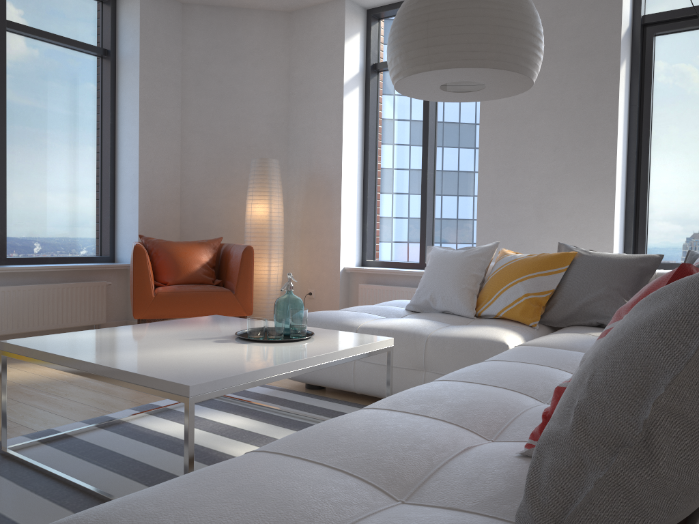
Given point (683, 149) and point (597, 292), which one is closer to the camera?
point (597, 292)

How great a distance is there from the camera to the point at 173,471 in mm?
2169

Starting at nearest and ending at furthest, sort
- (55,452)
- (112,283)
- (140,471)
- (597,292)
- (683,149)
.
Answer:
(140,471), (55,452), (597,292), (683,149), (112,283)

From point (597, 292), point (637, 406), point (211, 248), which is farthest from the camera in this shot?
point (211, 248)

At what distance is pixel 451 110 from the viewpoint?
17.4ft

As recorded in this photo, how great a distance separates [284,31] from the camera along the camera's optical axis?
5737mm

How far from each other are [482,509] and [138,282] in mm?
3723

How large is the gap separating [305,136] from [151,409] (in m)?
3.40

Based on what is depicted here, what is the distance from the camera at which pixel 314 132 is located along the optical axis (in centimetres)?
560

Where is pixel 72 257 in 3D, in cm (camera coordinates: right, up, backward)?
(-236, 4, -516)

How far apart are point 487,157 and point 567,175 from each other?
630mm

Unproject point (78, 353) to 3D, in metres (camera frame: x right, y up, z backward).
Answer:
(-0.93, -0.32, -2.08)

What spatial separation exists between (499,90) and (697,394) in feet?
6.41

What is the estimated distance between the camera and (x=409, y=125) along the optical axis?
5.55 meters

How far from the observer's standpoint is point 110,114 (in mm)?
5401

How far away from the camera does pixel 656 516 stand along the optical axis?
702mm

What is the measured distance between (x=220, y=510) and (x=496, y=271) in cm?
271

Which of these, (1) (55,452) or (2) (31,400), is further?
(2) (31,400)

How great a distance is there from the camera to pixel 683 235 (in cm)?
429

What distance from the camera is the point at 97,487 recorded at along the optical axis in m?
2.02

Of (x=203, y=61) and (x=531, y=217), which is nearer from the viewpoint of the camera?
(x=531, y=217)

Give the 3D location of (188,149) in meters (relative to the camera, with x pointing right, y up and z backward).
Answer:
(-1.50, 1.05, -5.64)

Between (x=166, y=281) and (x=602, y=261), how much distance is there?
3.10 meters
